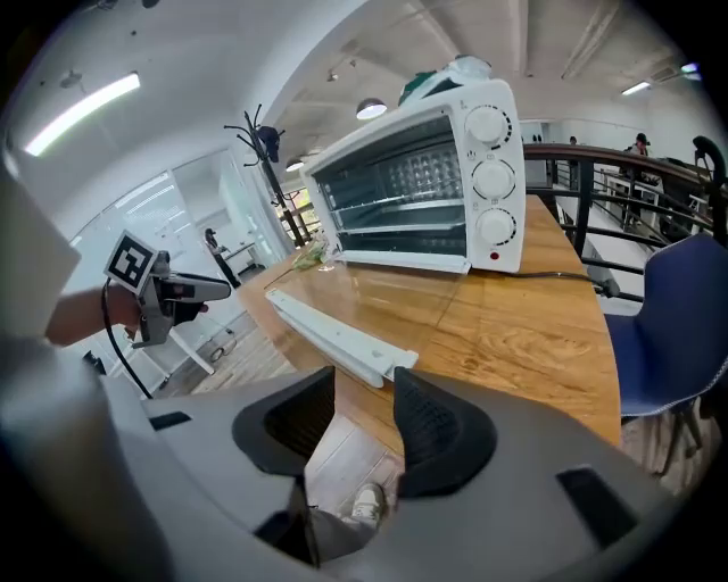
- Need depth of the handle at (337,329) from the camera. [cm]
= 18.3
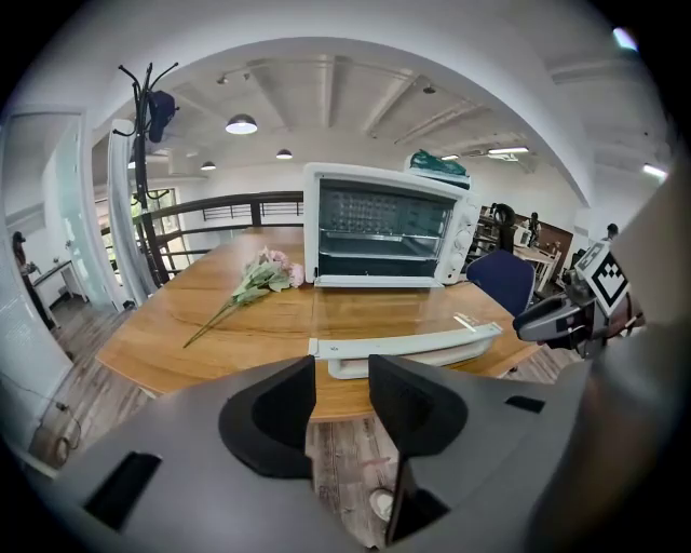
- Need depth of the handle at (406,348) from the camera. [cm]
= 18.2
